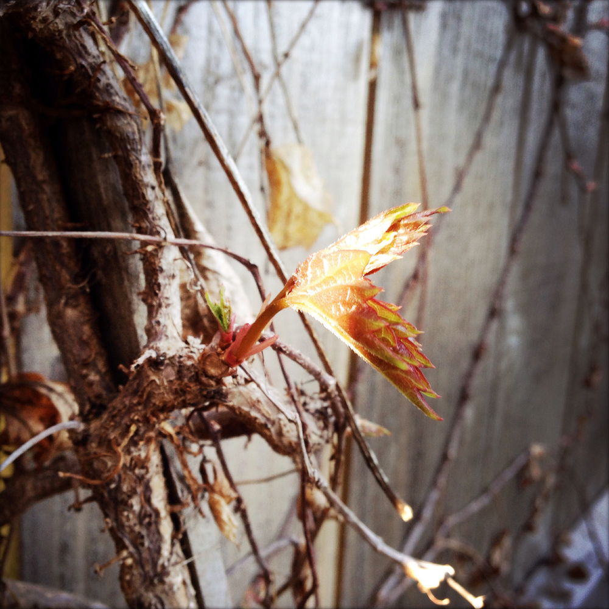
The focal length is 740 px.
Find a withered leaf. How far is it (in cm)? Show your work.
Position in the image: (296, 197)
Edges: (288, 144), (302, 245)
Apparent size = √((302 - 288)² + (245 - 144)²) = 102 px
Physical size ≈ 3.5 cm
Depth = focal length · physical size / apparent size = 740 · 3.5 / 102 = 25.4 cm
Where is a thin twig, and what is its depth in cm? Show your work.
Position in the image: (421, 162)
Edges: (404, 7), (421, 326)
Apparent size = √((421 - 404)² + (326 - 7)²) = 319 px
Physical size ≈ 14.3 cm
Depth = focal length · physical size / apparent size = 740 · 14.3 / 319 = 33.2 cm
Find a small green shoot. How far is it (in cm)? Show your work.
Position in the image: (221, 310)
Edges: (220, 286), (228, 331)
Apparent size = √((228 - 220)² + (331 - 286)²) = 46 px
Physical size ≈ 1.0 cm
Depth = focal length · physical size / apparent size = 740 · 1.0 / 46 = 16.1 cm
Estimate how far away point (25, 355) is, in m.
0.265
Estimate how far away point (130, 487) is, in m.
0.205
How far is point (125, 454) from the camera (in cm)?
20.1
